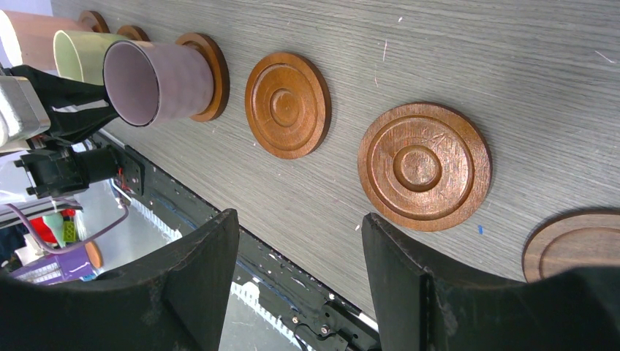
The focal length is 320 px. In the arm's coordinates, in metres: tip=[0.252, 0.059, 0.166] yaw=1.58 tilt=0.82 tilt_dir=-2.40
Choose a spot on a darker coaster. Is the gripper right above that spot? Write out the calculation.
Darker coaster: at (422, 155)
Going straight down, the gripper lands at: (407, 158)
Offset right in the picture ~ 0.013 m
Offset up in the picture ~ 0.004 m
Picture right, in the arm's axes = (cos(yaw), sin(yaw)) = (cos(1.58), sin(1.58)) = (-0.009, 1.000)
Picture up, in the arm's axes = (-sin(yaw), cos(yaw)) = (-1.000, -0.009)
Move = offset right * picture right + offset up * picture up = 0.013 * (-0.009, 1.000) + 0.004 * (-1.000, -0.009) = (-0.004, 0.013) m
Goal = tip + move = (0.252, 0.059) + (-0.004, 0.013) = (0.248, 0.072) m
Length of the move = sqrt((-0.004)**2 + 0.013**2) = 0.014 m
Lined up (within 0.02 m)? 0.014 < 0.02, so yes
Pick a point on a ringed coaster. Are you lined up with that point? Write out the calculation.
Ringed coaster: at (575, 241)
Going straight down, the gripper lands at: (407, 158)
Offset right in the picture ~ 0.121 m
Offset up in the picture ~ -0.042 m
Picture right, in the arm's axes = (cos(yaw), sin(yaw)) = (cos(1.58), sin(1.58)) = (-0.009, 1.000)
Picture up, in the arm's axes = (-sin(yaw), cos(yaw)) = (-1.000, -0.009)
Move = offset right * picture right + offset up * picture up = 0.121 * (-0.009, 1.000) + (-0.042) * (-1.000, -0.009) = (0.041, 0.121) m
Goal = tip + move = (0.252, 0.059) + (0.041, 0.121) = (0.293, 0.180) m
Length of the move = sqrt(0.041**2 + 0.121**2) = 0.128 m
Lined up (within 0.02 m)? 0.128 >= 0.02, so no
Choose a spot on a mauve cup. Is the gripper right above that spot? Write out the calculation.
Mauve cup: at (158, 76)
Going straight down, the gripper lands at: (407, 158)
Offset right in the picture ~ -0.234 m
Offset up in the picture ~ 0.069 m
Picture right, in the arm's axes = (cos(yaw), sin(yaw)) = (cos(1.58), sin(1.58)) = (-0.009, 1.000)
Picture up, in the arm's axes = (-sin(yaw), cos(yaw)) = (-1.000, -0.009)
Move = offset right * picture right + offset up * picture up = -0.234 * (-0.009, 1.000) + 0.069 * (-1.000, -0.009) = (-0.067, -0.235) m
Goal = tip + move = (0.252, 0.059) + (-0.067, -0.235) = (0.185, -0.176) m
Length of the move = sqrt((-0.067)**2 + (-0.235)**2) = 0.244 m
Lined up (within 0.02 m)? 0.244 >= 0.02, so no
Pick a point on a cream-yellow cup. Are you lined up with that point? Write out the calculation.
Cream-yellow cup: at (80, 47)
Going straight down, the gripper lands at: (407, 158)
Offset right in the picture ~ -0.399 m
Offset up in the picture ~ 0.107 m
Picture right, in the arm's axes = (cos(yaw), sin(yaw)) = (cos(1.58), sin(1.58)) = (-0.009, 1.000)
Picture up, in the arm's axes = (-sin(yaw), cos(yaw)) = (-1.000, -0.009)
Move = offset right * picture right + offset up * picture up = -0.399 * (-0.009, 1.000) + 0.107 * (-1.000, -0.009) = (-0.103, -0.400) m
Goal = tip + move = (0.252, 0.059) + (-0.103, -0.400) = (0.149, -0.341) m
Length of the move = sqrt((-0.103)**2 + (-0.400)**2) = 0.413 m
Lined up (within 0.02 m)? 0.413 >= 0.02, so no
